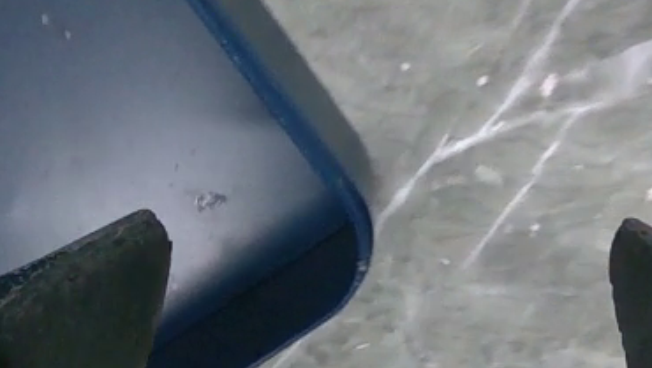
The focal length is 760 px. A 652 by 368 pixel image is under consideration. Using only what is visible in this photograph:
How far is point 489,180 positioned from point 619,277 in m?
0.093

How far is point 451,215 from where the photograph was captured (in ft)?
0.760

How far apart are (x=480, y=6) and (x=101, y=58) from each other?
10.8cm

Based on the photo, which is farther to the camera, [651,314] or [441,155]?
[441,155]

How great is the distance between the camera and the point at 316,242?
9.15 inches

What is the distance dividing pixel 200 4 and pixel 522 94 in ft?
0.338

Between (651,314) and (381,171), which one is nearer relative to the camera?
(651,314)

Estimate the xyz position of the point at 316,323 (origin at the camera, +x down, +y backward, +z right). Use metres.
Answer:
(0.032, -0.180, -0.002)

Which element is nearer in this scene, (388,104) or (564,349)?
(388,104)

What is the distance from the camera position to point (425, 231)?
0.233 metres

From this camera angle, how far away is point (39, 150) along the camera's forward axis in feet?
0.752

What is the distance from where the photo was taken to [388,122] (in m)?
0.223

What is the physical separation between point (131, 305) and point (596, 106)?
148mm

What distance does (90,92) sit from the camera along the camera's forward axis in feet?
0.730

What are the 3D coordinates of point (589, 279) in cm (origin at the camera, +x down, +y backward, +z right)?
(3.0, -23.7, 8.4)

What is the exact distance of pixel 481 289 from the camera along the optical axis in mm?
239

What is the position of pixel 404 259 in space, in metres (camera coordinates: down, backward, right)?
(0.023, -0.237, 0.025)

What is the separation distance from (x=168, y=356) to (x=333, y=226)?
0.210ft

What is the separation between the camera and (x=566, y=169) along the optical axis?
0.226 meters

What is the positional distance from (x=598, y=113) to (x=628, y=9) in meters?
0.032

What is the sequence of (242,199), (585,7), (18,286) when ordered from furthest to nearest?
1. (242,199)
2. (585,7)
3. (18,286)

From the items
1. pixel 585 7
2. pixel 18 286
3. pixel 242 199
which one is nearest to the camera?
pixel 18 286

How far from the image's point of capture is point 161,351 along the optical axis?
24.6 centimetres
